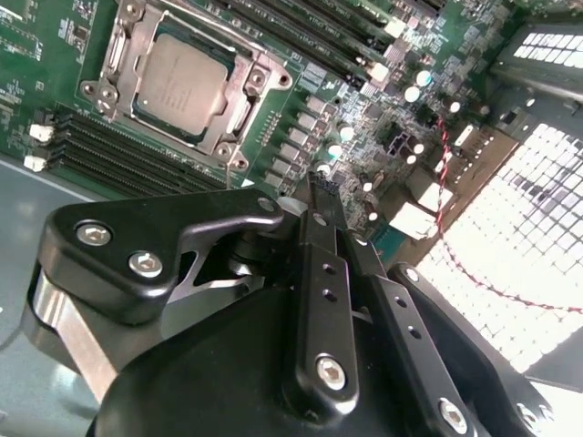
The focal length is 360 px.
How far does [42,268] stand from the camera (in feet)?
0.233

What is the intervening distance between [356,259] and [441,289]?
0.098 m

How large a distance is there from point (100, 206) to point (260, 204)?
1.85 inches

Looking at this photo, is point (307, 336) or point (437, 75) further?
point (437, 75)

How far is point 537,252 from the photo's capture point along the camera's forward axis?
14.6 cm

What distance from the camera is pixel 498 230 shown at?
0.169 meters

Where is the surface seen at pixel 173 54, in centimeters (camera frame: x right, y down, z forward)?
(-6.1, -8.4, 18.5)

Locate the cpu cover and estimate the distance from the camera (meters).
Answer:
(239, 108), 0.199 meters

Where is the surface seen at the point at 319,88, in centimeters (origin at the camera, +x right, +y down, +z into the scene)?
(1.6, -7.1, 20.1)

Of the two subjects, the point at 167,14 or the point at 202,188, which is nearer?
the point at 167,14

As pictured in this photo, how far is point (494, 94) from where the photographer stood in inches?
7.92

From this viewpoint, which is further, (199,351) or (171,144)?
(171,144)

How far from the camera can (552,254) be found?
140 millimetres

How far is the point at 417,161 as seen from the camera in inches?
8.70

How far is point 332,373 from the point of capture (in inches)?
2.52

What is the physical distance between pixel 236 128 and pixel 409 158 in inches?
3.98

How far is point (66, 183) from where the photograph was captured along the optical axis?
0.745ft

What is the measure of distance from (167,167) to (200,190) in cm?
2.5
